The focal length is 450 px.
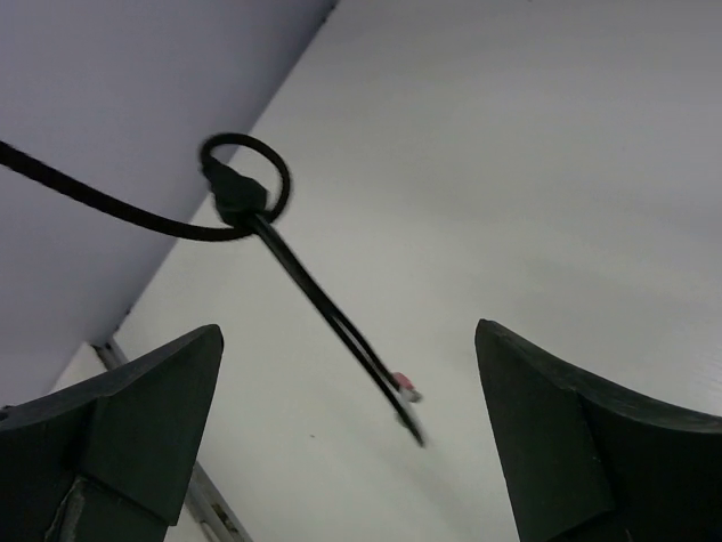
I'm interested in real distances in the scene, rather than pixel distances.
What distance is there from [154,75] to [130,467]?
0.719m

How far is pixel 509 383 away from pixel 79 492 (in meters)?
0.096

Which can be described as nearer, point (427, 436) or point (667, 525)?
point (667, 525)

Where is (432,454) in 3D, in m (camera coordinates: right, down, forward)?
(0.051, 0.131, 0.319)

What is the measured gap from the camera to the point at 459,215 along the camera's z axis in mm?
406

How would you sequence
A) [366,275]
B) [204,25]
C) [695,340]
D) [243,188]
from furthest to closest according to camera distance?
[204,25] → [366,275] → [695,340] → [243,188]

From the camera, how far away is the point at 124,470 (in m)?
0.090

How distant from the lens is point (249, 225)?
0.149 m

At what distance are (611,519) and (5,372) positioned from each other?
83.1 cm

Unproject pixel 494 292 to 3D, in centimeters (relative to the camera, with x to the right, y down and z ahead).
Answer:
(10.4, 1.7, 35.0)

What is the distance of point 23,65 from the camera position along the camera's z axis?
57.8 cm

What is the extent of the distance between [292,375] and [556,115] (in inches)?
13.25

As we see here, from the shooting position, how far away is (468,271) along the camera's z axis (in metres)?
0.373

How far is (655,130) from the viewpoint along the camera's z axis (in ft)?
1.102

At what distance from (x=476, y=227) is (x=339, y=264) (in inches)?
5.77

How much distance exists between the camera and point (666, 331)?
27.2 centimetres

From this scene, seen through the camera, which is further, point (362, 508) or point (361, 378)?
point (361, 378)

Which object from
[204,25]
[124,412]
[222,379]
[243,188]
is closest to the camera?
[124,412]

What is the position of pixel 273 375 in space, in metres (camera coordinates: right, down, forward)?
(-0.087, 0.104, 0.444)

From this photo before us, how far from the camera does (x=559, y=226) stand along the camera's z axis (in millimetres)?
344

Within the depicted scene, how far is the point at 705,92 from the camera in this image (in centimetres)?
32.7

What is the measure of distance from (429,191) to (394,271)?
8.8 cm

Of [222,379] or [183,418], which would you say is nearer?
[183,418]
